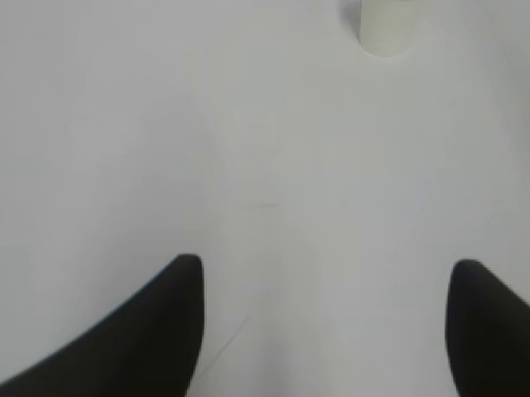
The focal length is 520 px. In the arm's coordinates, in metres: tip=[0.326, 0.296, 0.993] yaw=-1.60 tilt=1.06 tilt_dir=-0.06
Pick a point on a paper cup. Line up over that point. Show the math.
Paper cup: pixel (395, 2)
Going straight down, the gripper lands: below the image
Gap right in the image ≈ 0.073 m
Gap up in the image ≈ 0.356 m
Image right, in the arm's axes = (cos(yaw), sin(yaw)) = (cos(-1.60), sin(-1.60)) = (-0.029, -1.000)
Image up, in the arm's axes = (-sin(yaw), cos(yaw)) = (1.000, -0.029)
Move = gap right × image right + gap up × image up = 0.073 × (-0.029, -1.000) + 0.356 × (1.000, -0.029) = (0.354, -0.083) m
Target = tip + move = (0.326, 0.296) + (0.354, -0.083) = (0.680, 0.213) m
Length of the move = √(0.354² + (-0.083)²) = 0.364 m
Lined up already (within 0.02 m)? 0.364 ≥ 0.02, so no
